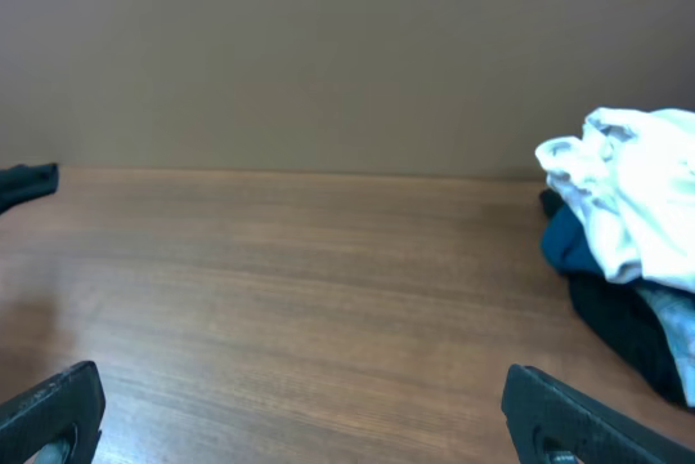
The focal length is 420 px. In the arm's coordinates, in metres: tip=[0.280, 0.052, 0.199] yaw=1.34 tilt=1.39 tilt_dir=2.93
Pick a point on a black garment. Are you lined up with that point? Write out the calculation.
Black garment: at (618, 315)
Spot straight below the gripper: below the image
Error right in the image ≈ 0.220 m
Error up in the image ≈ 0.172 m
Image right, in the arm's axes = (cos(yaw), sin(yaw)) = (cos(1.34), sin(1.34)) = (0.229, 0.973)
Image up, in the arm's axes = (-sin(yaw), cos(yaw)) = (-0.973, 0.229)
Move = error right × image right + error up × image up = 0.220 × (0.229, 0.973) + 0.172 × (-0.973, 0.229) = (-0.117, 0.253) m
New position = tip + move = (0.280, 0.052) + (-0.117, 0.253) = (0.163, 0.305) m
Length of the move = √((-0.117)² + 0.253²) = 0.279 m
Lined up (within 0.02 m)? 0.279 ≥ 0.02, so no
